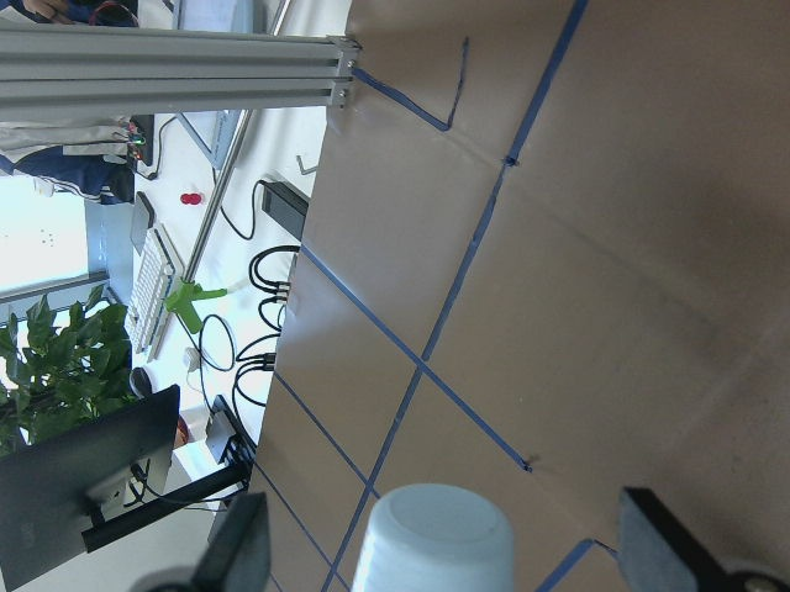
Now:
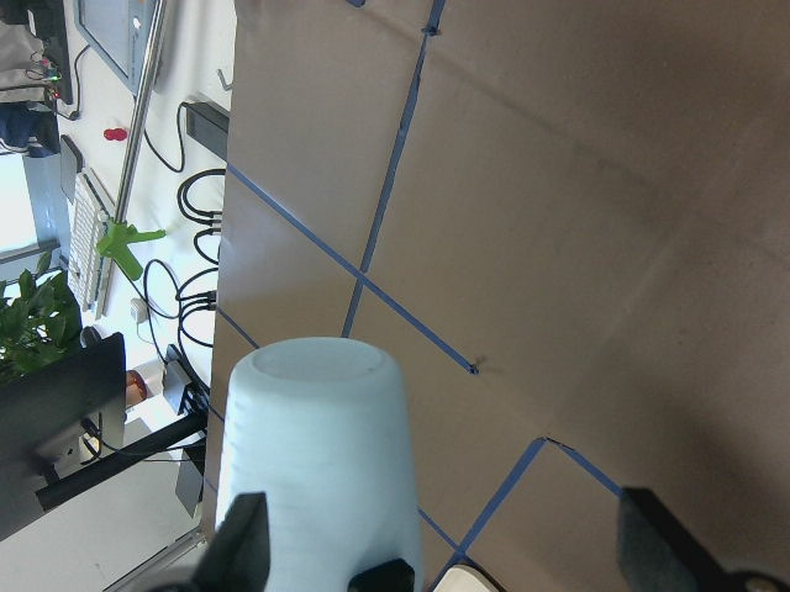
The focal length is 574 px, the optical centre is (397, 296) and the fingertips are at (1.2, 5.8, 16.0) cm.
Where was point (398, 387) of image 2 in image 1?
[510, 548]
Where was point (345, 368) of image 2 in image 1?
[469, 527]
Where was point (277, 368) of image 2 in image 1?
[410, 520]
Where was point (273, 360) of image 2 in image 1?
[406, 510]
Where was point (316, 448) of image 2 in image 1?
out of view
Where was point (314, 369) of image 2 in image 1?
[442, 528]
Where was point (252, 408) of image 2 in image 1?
[389, 554]
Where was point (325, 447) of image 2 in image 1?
out of view
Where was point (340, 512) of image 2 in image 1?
out of view
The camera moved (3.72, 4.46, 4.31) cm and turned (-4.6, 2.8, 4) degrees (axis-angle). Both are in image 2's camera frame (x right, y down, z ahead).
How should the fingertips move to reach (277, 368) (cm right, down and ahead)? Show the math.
In image 1: (410, 520)
Lens distortion: small
With the camera's turn undone = (410, 520) rotated by (4.6, -2.8, -4) degrees = (396, 468)
Disparity in x = 396 - 277 = 119 px
Pixels from centre = 396 - 397 = -1 px
Depth = (focal length * move right - pixels from centre * move ahead) / disparity = (574 * 3.72 - (-1) * 4.31) / 119 = (2135.28 - (-4.31)) / 119 = 2139.59 / 119 = 18.0 cm
Right of the camera = (x - centre x) * depth / focal length = (277 - 397) * 18.0 / 574 = -3.8 cm
Down from the camera = (y - centre y) * depth / focal length = (368 - 296) * 18.0 / 574 = 2.3 cm
Offset = (right, down, depth) - fingertips = (-3.8, 2.3, 18.0) - (1.2, 5.8, 16.0) = (-5.0, -3.5, 2.0) cm
Is that point where the fingertips would close? no
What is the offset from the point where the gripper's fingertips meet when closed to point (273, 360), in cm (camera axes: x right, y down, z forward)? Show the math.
In image 1: (406, 510)
Lens distortion: small
With the camera's turn undone = (406, 510) rotated by (4.6, -2.8, -4) degrees = (391, 459)
Disparity in x = 391 - 273 = 118 px
Pixels from centre = 391 - 397 = -6 px
Depth = (focal length * move right - pixels from centre * move ahead) / disparity = (574 * 3.72 - (-6) * 4.31) / 118 = (2135.28 - (-25.86)) / 118 = 2161.14 / 118 = 18.3 cm
Right of the camera = (x - centre x) * depth / focal length = (273 - 397) * 18.3 / 574 = -4.0 cm
Down from the camera = (y - centre y) * depth / focal length = (360 - 296) * 18.3 / 574 = 2.0 cm
Offset = (right, down, depth) - fingertips = (-4.0, 2.0, 18.3) - (1.2, 5.8, 16.0) = (-5.2, -3.8, 2.3) cm
Is that point where the fingertips would close? no
